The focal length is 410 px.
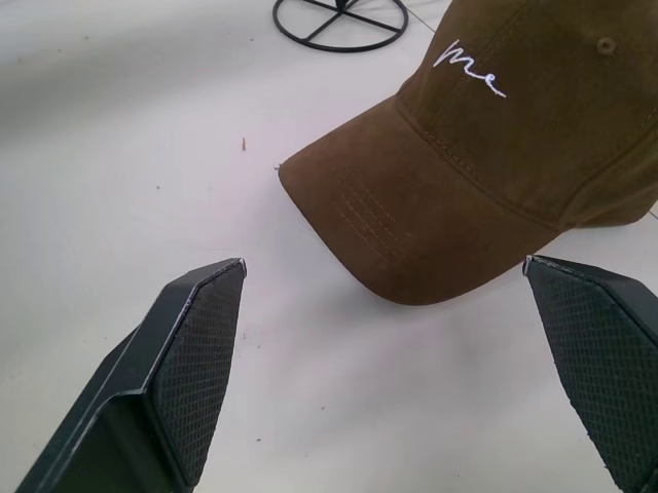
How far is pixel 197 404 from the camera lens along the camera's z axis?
69mm

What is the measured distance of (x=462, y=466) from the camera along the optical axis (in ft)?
0.465

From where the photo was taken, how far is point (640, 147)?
0.541 ft

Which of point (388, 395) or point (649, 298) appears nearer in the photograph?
point (649, 298)

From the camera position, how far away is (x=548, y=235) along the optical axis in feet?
0.647

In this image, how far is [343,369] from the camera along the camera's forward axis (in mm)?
171

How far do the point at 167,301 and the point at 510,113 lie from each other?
168 mm

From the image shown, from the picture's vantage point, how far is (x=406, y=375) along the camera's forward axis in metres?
0.168

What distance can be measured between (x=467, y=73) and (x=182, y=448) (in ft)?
0.611

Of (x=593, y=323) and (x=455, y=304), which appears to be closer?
(x=593, y=323)

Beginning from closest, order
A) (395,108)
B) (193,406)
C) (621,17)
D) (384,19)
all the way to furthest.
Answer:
(193,406)
(621,17)
(395,108)
(384,19)

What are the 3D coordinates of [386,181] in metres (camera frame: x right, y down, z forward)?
(0.032, -0.033, 0.207)

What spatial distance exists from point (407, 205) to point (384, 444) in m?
0.106

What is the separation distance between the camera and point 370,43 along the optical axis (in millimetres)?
307

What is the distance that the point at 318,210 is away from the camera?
0.208 meters

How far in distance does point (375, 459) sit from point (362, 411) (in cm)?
1.8

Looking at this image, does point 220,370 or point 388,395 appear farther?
point 388,395

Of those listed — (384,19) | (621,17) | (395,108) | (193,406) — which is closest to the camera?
(193,406)

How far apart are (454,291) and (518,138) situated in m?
0.075

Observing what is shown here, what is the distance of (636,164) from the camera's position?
170mm

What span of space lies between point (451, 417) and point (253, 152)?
0.180m

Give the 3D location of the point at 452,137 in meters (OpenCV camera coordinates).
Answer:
(0.064, -0.054, 0.202)

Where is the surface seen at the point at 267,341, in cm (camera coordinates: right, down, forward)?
(-2.5, 4.2, 17.9)
